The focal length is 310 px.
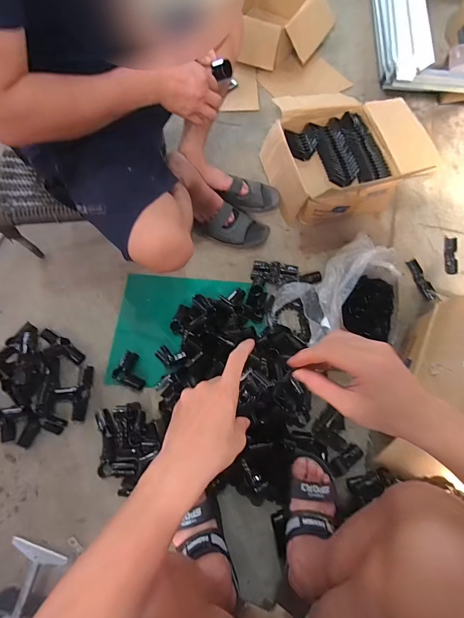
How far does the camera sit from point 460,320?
63.9 cm

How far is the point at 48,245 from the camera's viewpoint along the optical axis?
950 millimetres

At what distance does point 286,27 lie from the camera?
44.07 inches

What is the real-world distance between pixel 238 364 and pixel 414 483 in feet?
0.85

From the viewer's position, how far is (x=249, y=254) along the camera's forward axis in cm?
92.0

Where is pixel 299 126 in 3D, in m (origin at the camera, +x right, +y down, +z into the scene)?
(0.211, -0.570, 0.968)

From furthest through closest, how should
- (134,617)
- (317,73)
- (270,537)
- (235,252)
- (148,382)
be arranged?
(317,73) > (235,252) > (148,382) > (270,537) > (134,617)

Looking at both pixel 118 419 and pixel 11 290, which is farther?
pixel 11 290

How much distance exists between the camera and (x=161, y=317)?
0.86m

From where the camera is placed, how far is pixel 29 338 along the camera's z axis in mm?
798

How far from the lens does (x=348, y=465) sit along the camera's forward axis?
0.70m

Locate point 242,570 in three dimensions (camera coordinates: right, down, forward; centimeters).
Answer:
(2.3, 54.0, 64.2)

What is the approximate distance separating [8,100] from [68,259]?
1.795 feet

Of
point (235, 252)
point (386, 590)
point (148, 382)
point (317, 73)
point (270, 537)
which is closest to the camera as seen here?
point (386, 590)

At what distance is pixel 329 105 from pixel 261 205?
1.239 feet

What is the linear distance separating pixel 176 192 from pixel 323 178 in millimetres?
529

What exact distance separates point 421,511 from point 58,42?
80.2 cm

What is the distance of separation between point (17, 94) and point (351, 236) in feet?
2.71

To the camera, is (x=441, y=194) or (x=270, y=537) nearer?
(x=270, y=537)

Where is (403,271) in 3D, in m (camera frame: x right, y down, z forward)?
(0.504, -0.111, 0.913)

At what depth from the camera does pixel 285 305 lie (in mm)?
858

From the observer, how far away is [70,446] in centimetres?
73.4

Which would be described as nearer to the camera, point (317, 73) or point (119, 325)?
point (119, 325)
